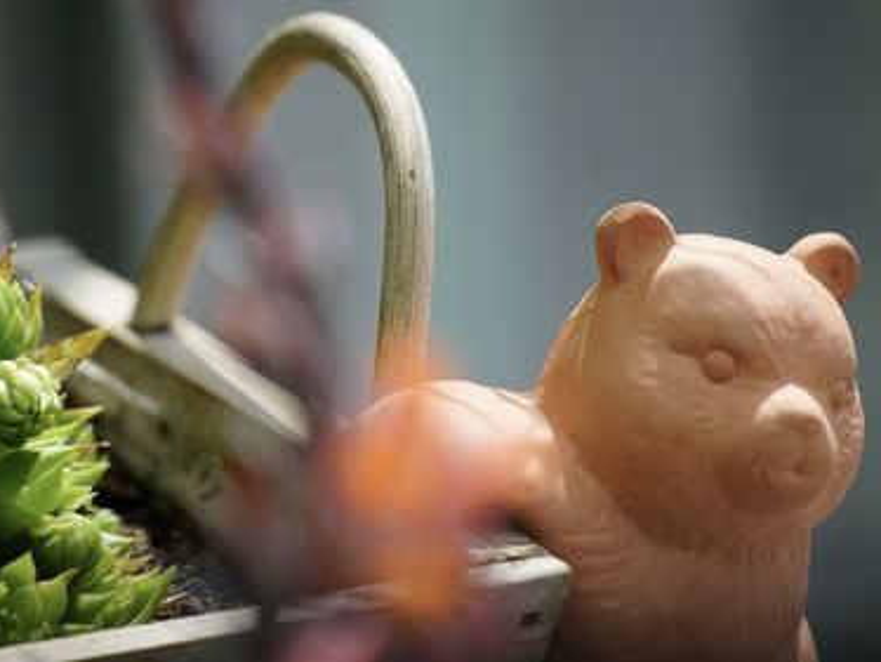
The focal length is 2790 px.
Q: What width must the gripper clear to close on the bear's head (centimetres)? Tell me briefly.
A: In reality, the bear's head is 5.4 cm wide.
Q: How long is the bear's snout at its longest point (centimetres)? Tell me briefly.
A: Lengthwise, the bear's snout comes in at around 1.8 cm.
